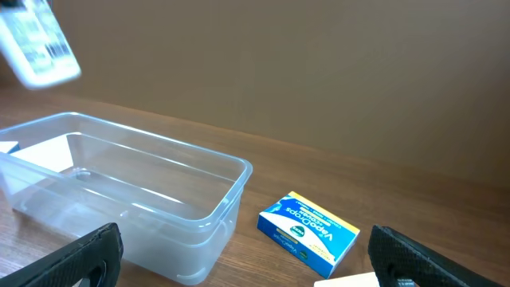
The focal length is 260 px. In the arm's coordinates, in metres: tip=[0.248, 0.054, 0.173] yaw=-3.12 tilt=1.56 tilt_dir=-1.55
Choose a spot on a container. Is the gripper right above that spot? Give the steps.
Container: pixel (96, 172)
Spot straight below the gripper: below the image
Offset right in the image ~ -0.240 m
Offset up in the image ~ 0.293 m
Image right, in the arm's axes = (cos(yaw), sin(yaw)) = (cos(-3.12), sin(-3.12)) = (-1.000, -0.022)
Image up, in the arm's axes = (-sin(yaw), cos(yaw)) = (0.022, -1.000)
Move = offset right * image right + offset up * image up = -0.240 * (-1.000, -0.022) + 0.293 * (0.022, -1.000) = (0.246, -0.288) m
Target = tip + move = (0.248, 0.054) + (0.246, -0.288) = (0.494, -0.234) m
Length of the move = sqrt(0.246**2 + (-0.288)**2) = 0.379 m
Lined up (within 0.02 m)? 0.379 >= 0.02, so no
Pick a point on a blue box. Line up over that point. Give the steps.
Blue box: pixel (305, 228)
Spot straight below the gripper: below the image
Offset right in the image ~ 0.089 m
Offset up in the image ~ 0.186 m
Image right, in the arm's axes = (cos(yaw), sin(yaw)) = (cos(-3.12), sin(-3.12)) = (-1.000, -0.022)
Image up, in the arm's axes = (-sin(yaw), cos(yaw)) = (0.022, -1.000)
Move = offset right * image right + offset up * image up = 0.089 * (-1.000, -0.022) + 0.186 * (0.022, -1.000) = (-0.085, -0.188) m
Target = tip + move = (0.248, 0.054) + (-0.085, -0.188) = (0.163, -0.134) m
Length of the move = sqrt((-0.085)**2 + (-0.188)**2) = 0.206 m
Lined up before moving (within 0.02 m)? 0.206 >= 0.02, so no
